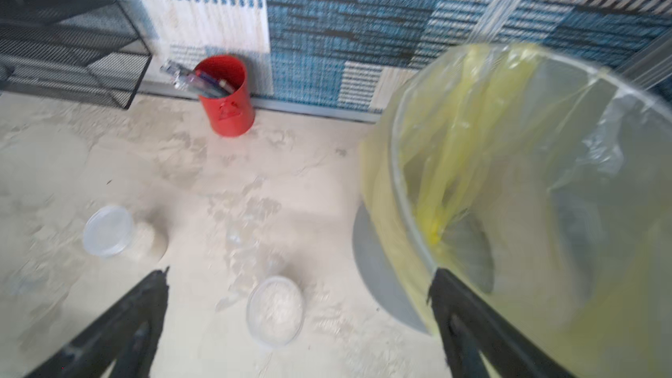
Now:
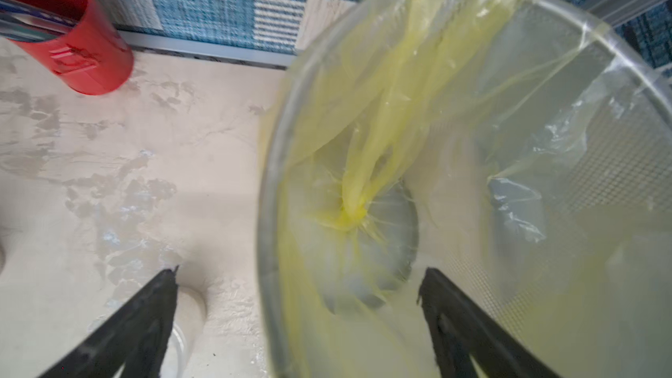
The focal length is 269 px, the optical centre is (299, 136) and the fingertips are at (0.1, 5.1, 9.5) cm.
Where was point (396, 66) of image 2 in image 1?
[457, 101]
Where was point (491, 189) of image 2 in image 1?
[551, 200]
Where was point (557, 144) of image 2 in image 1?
[595, 154]
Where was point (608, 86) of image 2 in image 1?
[621, 108]
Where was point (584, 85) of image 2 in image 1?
[603, 109]
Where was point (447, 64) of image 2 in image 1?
[496, 102]
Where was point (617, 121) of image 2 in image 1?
[637, 132]
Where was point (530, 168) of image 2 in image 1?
[580, 178]
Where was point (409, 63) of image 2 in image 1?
[467, 98]
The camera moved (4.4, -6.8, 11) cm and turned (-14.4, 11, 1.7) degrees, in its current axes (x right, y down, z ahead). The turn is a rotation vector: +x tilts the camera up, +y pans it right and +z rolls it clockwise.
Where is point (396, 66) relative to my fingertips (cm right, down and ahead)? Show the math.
Match in image 1: (457, 101)
Lens distortion: small
With the camera's turn undone = (457, 101) rotated by (14.4, -11, -1.7) degrees = (399, 31)
Parallax in y = 31 - 66 = -35 px
Pixels from centre = 31 - 136 = -105 px
Depth = (focal length × move down - pixels from centre × move ahead) / parallax = (269 × (-6.8) - (-105) × 11) / (-35) = (-1829.2 - (-1155)) / (-35) = -674.2 / (-35) = 19.3 cm
Right of the camera ≈ 7.0 cm
Down from the camera ≈ -4.6 cm
Offset = (right, down, depth) - fingertips = (7.0, -4.6, 19.3) - (0.1, 5.1, 9.5) = (6.9, -9.7, 9.8) cm
Is that point where the fingertips would close? no
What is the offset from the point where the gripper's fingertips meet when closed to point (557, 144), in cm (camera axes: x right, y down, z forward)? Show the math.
Match in image 1: (595, 154)
Lens distortion: small
With the camera's turn undone = (595, 154) rotated by (14.4, -11, -1.7) degrees = (503, 81)
Parallax in y = 81 - 144 = -63 px
Pixels from centre = 81 - 136 = -55 px
Depth = (focal length × move down - pixels from centre × move ahead) / parallax = (269 × (-6.8) - (-55) × 11) / (-63) = (-1829.2 - (-605)) / (-63) = -1224.2 / (-63) = 19.4 cm
Right of the camera = (x - centre x) × depth / focal length = (557 - 299) × 19.4 / 269 = 18.6 cm
Down from the camera = (y - centre y) × depth / focal length = (144 - 136) × 19.4 / 269 = 0.6 cm
Offset = (right, down, depth) - fingertips = (18.6, 0.6, 19.4) - (0.1, 5.1, 9.5) = (18.5, -4.5, 9.9) cm
Is that point where the fingertips would close? no
